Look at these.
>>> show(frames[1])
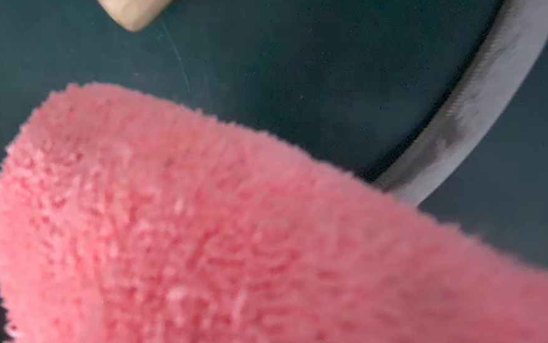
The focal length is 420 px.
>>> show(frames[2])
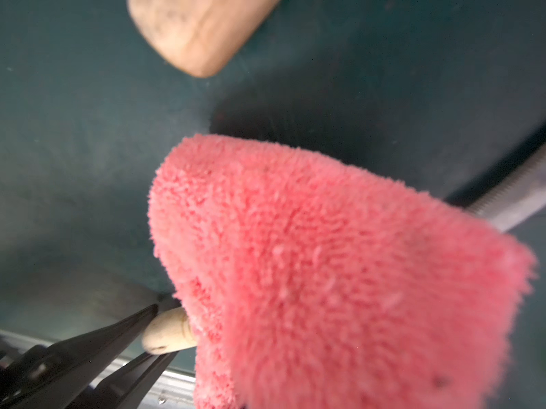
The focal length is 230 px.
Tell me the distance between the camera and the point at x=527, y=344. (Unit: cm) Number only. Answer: 11.6
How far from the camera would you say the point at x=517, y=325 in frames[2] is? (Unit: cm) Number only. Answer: 11.0
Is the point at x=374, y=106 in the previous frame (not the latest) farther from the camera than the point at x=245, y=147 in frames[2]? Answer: yes
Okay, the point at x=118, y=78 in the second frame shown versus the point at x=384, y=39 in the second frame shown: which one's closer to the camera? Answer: point at x=384, y=39 in the second frame shown
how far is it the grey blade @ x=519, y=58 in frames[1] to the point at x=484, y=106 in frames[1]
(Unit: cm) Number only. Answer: 1.6
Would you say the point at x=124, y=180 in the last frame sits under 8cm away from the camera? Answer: no
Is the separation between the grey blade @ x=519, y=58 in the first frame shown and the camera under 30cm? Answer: yes
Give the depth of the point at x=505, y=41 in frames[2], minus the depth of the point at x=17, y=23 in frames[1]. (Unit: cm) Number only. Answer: -10.5
